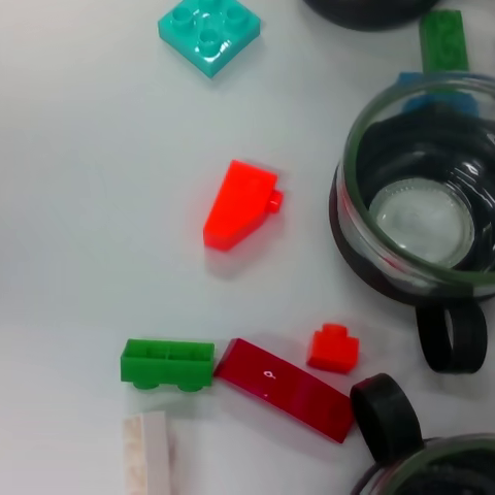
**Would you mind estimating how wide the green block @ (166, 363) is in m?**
0.016

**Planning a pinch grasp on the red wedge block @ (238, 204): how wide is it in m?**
0.020

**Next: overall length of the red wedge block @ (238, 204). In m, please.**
0.034

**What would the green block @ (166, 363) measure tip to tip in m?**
0.031

